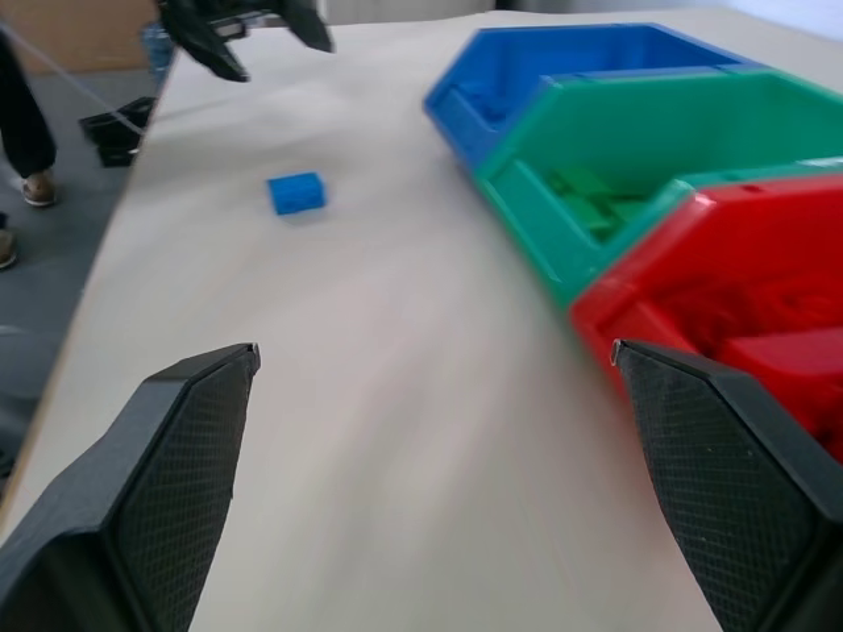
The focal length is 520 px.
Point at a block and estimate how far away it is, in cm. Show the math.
Pixel: (297, 194)
Endpoints: (271, 198), (322, 187)
Size in the image = sqrt((322 - 271)^2 + (198 - 187)^2) = 52 px
Physical size ≈ 3.1 cm
Depth = focal length * physical size / size in the image = 520 * 3.1 / 52 = 31.0 cm
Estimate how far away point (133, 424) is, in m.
0.067
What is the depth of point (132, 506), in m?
0.057
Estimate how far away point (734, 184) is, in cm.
16.5
